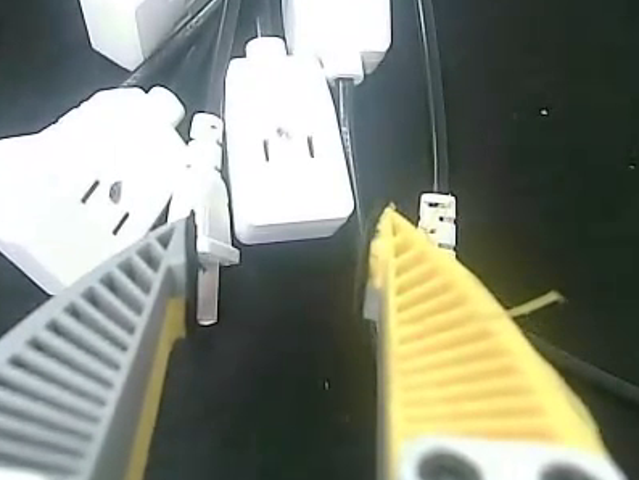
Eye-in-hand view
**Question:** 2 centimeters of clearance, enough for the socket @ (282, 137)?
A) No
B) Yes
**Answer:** A

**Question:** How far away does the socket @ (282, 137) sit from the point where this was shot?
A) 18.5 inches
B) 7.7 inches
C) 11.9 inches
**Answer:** B

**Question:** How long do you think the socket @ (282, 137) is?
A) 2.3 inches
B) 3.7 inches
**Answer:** A

